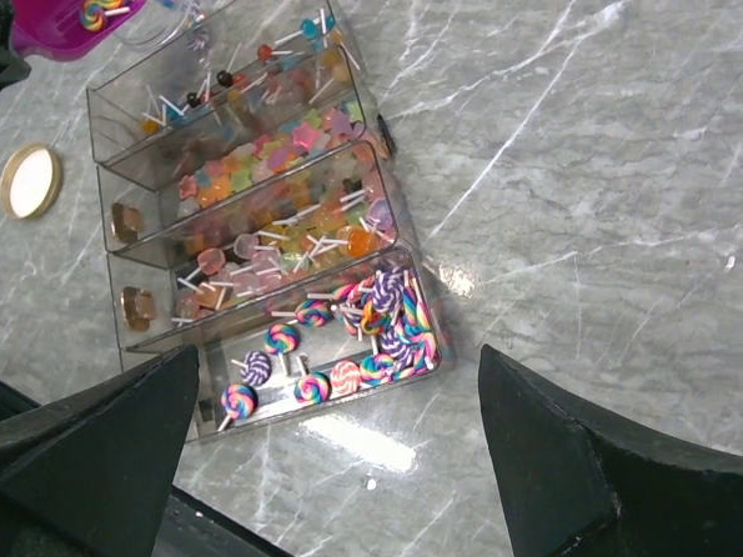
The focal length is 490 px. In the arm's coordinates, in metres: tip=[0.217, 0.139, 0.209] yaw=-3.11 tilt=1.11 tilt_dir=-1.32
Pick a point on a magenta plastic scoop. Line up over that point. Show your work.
Magenta plastic scoop: pixel (48, 30)
Going straight down, the gripper lands at: (465, 376)
Error right in the picture: about -0.310 m
Error up in the picture: about 0.279 m
Picture right, in the arm's axes = (cos(yaw), sin(yaw)) = (cos(-3.11), sin(-3.11)) = (-1.000, -0.032)
Picture up, in the arm's axes = (-sin(yaw), cos(yaw)) = (0.032, -1.000)
Move = error right * picture right + error up * picture up = -0.310 * (-1.000, -0.032) + 0.279 * (0.032, -1.000) = (0.319, -0.269) m
Target = tip + move = (0.217, 0.139) + (0.319, -0.269) = (0.536, -0.130) m
Distance to move = sqrt(0.319^2 + (-0.269)^2) = 0.417 m
Already lined up (within 0.02 m)? 0.417 >= 0.02, so no
